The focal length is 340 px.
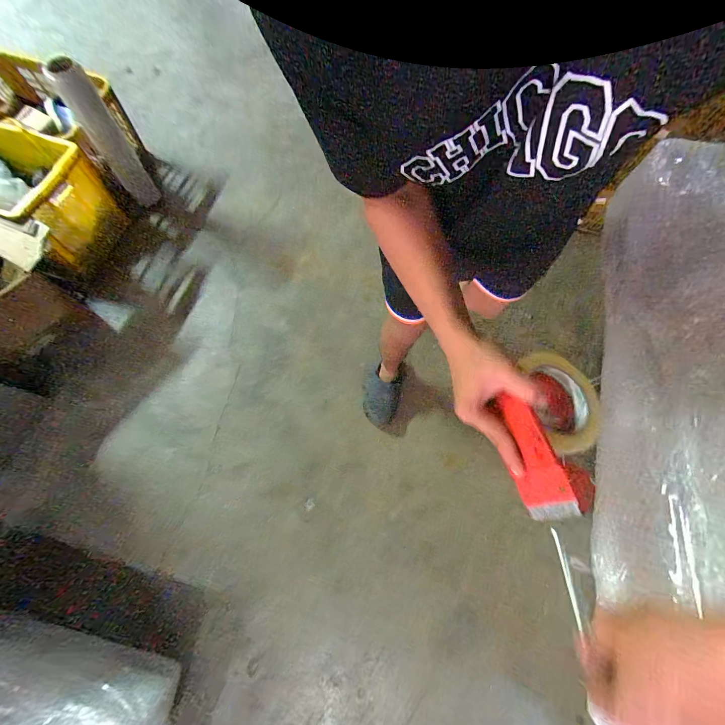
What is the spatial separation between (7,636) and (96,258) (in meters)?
1.09

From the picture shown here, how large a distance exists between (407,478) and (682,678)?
39.52 inches

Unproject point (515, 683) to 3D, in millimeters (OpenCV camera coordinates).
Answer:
(453, 954, 1021)

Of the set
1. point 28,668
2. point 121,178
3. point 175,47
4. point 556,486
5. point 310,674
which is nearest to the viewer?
point 556,486

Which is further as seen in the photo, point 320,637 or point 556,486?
point 320,637

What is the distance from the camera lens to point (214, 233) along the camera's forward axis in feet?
4.63

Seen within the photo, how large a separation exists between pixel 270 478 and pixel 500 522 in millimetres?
787

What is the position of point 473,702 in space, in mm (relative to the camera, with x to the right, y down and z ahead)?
(326, 997, 1009)

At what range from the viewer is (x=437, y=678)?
3.349ft

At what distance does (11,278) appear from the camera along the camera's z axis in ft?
3.50

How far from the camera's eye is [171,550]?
1.07m

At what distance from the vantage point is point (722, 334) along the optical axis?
356 millimetres

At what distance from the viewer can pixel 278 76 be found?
1.72 meters

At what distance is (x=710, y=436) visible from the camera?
341 millimetres

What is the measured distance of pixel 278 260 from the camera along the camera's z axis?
1.42 metres

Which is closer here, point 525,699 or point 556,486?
point 556,486

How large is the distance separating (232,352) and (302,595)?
83.4 centimetres

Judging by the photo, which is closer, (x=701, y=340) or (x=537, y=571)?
(x=701, y=340)

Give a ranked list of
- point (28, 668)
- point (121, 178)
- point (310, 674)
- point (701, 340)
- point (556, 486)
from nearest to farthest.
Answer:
point (556, 486) → point (701, 340) → point (28, 668) → point (310, 674) → point (121, 178)

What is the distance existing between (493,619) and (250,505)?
83.6 centimetres

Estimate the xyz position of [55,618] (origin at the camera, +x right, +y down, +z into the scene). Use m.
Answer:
(-0.795, 0.663, 0.892)

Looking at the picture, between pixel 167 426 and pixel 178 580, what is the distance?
0.47m

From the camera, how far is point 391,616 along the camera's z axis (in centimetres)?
106.5
